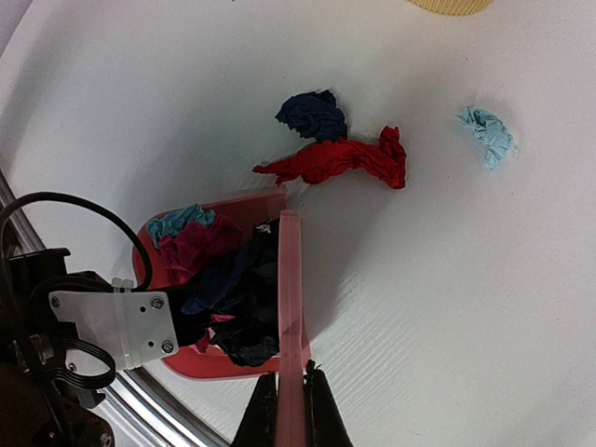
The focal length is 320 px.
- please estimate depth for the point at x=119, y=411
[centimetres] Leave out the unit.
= 28.5
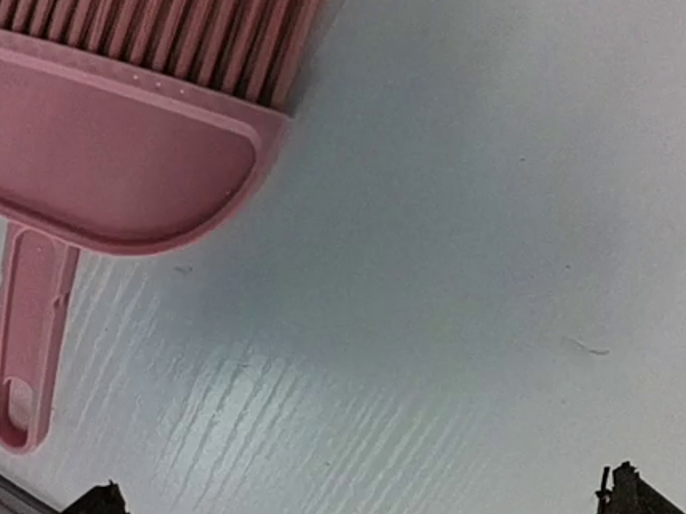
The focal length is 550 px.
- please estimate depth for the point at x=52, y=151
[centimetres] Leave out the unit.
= 14.1
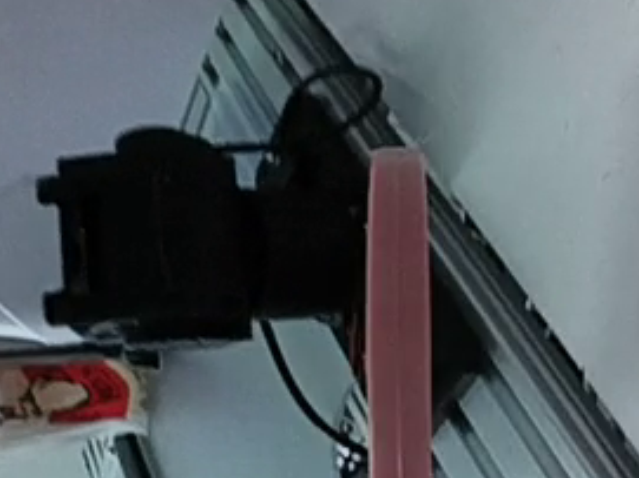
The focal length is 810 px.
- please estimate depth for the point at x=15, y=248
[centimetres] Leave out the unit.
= 30.7
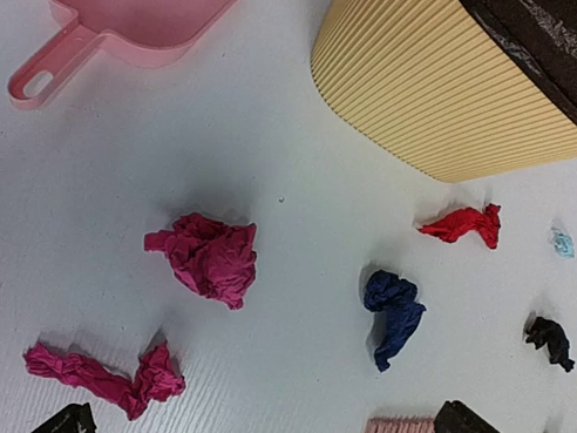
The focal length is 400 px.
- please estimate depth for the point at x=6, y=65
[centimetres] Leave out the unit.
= 23.2
